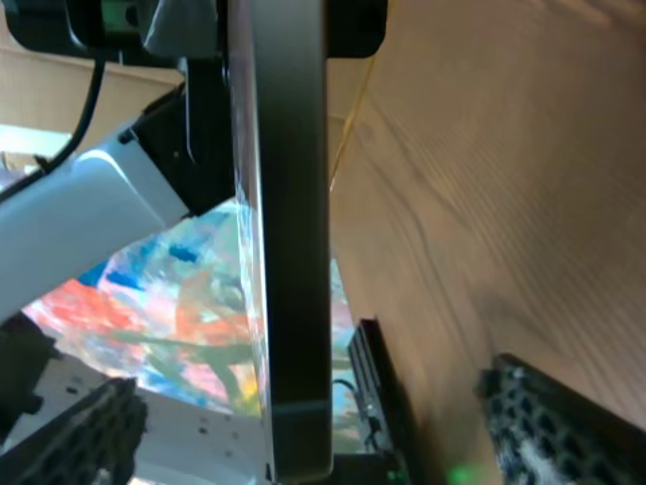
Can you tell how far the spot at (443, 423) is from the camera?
41.1 cm.

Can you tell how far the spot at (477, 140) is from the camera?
41.7 cm.

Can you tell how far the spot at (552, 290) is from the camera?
31.0 cm.

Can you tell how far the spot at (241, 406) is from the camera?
126.0 cm.

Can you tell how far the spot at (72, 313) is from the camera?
99.8 cm.

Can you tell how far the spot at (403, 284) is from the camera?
52.2 cm.

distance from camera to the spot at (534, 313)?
Looks like 32.3 cm.

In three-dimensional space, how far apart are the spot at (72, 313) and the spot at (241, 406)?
I'd say 54.0 cm.

